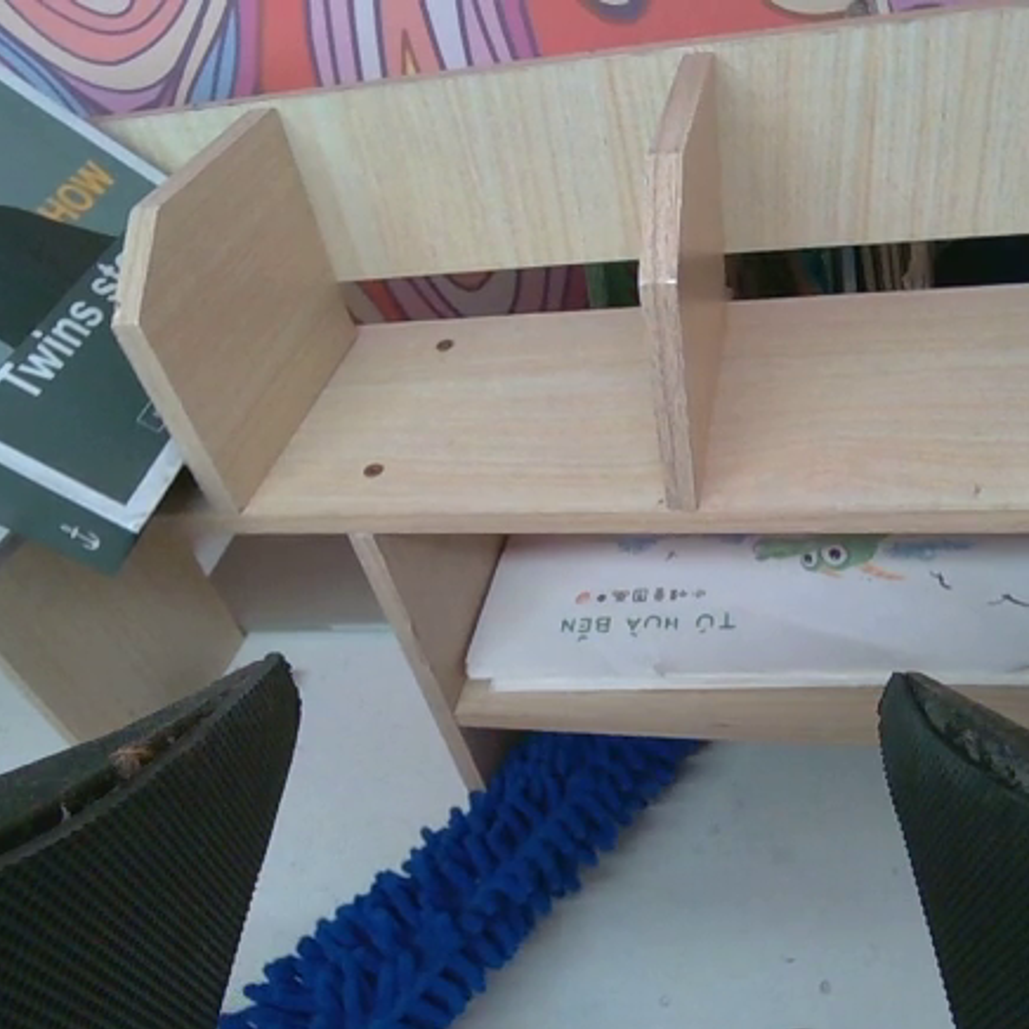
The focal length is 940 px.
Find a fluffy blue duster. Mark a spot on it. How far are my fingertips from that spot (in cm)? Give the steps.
Where the fingertips would meet: pixel (587, 685), depth ≈ 14.9 cm
Fluffy blue duster: pixel (345, 1020), depth ≈ 38.7 cm
Forward = object depth - fingertip depth = 38.7 - 14.9 = 23.8 cm
Right of the fingertips ≈ -10.3 cm
Down from the fingertips ≈ 16.8 cm
Total distance = √(forward² + right² + down²) = √(23.8² + (-10.3)² + 16.8²) = 30.9 cm
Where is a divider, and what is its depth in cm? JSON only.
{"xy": [680, 218], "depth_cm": 27.5}
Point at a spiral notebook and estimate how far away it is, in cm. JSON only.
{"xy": [702, 612], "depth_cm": 44.4}
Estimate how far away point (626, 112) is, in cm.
36.7
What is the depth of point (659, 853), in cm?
51.2
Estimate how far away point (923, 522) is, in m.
0.314
